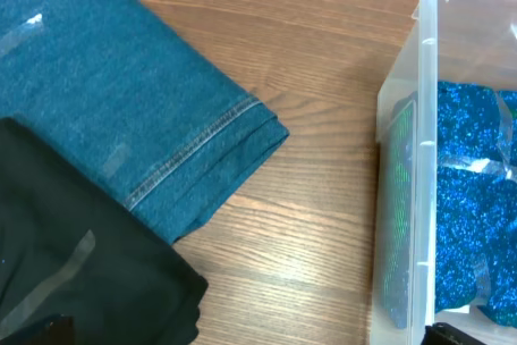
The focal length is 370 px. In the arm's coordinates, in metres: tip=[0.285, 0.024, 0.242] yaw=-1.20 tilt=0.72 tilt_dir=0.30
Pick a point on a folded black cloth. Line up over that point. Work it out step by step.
Folded black cloth: at (34, 261)
Where the gripper would land: (231, 314)
Gap right in the picture ≈ -0.162 m
Gap up in the picture ≈ 0.039 m
Picture right, in the arm's axes = (cos(yaw), sin(yaw)) = (cos(-1.20), sin(-1.20)) = (0.362, -0.932)
Picture up, in the arm's axes = (-sin(yaw), cos(yaw)) = (0.932, 0.362)
Move = gap right × picture right + gap up × picture up = -0.162 × (0.362, -0.932) + 0.039 × (0.932, 0.362) = (-0.022, 0.165) m
Target = tip + move = (0.285, 0.024) + (-0.022, 0.165) = (0.263, 0.189) m
Length of the move = √((-0.022)² + 0.165²) = 0.166 m
Lined up already (within 0.02 m)? 0.166 ≥ 0.02, so no
